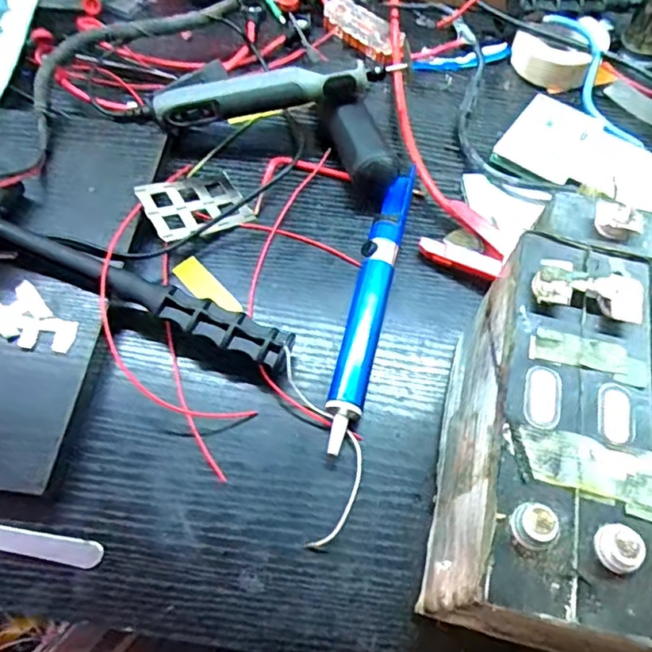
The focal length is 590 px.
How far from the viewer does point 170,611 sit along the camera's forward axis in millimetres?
267

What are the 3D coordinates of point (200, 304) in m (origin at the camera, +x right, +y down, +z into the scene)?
(-0.067, -0.011, 0.316)

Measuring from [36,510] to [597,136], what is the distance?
0.403 m

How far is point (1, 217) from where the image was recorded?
0.338 m

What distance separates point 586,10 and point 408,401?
1.131 ft

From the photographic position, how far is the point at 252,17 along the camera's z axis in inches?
18.13

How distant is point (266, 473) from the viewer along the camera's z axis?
30.0cm

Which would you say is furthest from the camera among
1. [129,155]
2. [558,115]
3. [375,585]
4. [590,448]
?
[558,115]

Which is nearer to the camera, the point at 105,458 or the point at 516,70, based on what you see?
the point at 105,458

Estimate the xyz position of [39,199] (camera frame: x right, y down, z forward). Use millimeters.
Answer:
(-176, -78, 362)

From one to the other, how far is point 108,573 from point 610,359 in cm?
24.0

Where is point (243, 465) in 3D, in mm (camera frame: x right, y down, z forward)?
(-42, 72, 303)

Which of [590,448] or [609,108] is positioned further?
[609,108]

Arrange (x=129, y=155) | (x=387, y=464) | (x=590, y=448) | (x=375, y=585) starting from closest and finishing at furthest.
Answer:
(x=590, y=448)
(x=375, y=585)
(x=387, y=464)
(x=129, y=155)

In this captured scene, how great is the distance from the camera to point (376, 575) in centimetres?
27.9

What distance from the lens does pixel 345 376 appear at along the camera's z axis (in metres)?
0.312

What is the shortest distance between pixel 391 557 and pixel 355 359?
100 mm

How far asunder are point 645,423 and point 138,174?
1.010ft

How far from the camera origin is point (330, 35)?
465mm

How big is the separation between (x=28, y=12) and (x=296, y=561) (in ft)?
1.352

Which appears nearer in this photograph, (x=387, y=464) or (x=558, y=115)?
(x=387, y=464)

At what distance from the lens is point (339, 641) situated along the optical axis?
0.863ft

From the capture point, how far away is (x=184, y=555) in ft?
0.913
